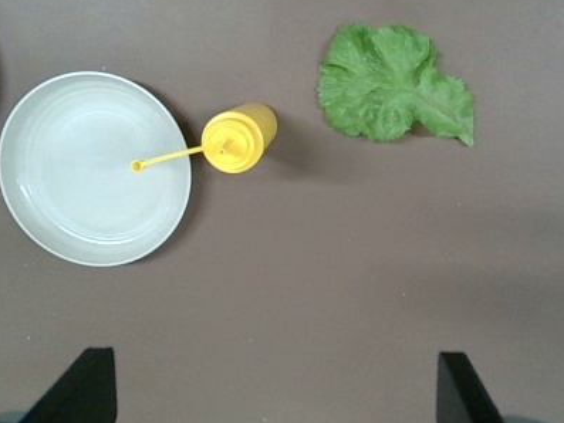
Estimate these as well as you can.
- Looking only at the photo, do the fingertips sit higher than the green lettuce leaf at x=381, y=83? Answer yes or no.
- No.
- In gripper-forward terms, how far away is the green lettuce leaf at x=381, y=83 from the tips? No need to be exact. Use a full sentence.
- The along-axis distance from the fingertips to the green lettuce leaf at x=381, y=83 works out to 38 centimeters.
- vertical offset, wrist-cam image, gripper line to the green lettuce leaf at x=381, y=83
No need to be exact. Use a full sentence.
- From the hand camera's perspective, the green lettuce leaf at x=381, y=83 is offset from the gripper centerline by 9 centimeters up.
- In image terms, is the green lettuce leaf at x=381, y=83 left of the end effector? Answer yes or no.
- No
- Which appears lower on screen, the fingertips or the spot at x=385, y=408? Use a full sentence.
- The spot at x=385, y=408 is lower in the photo.
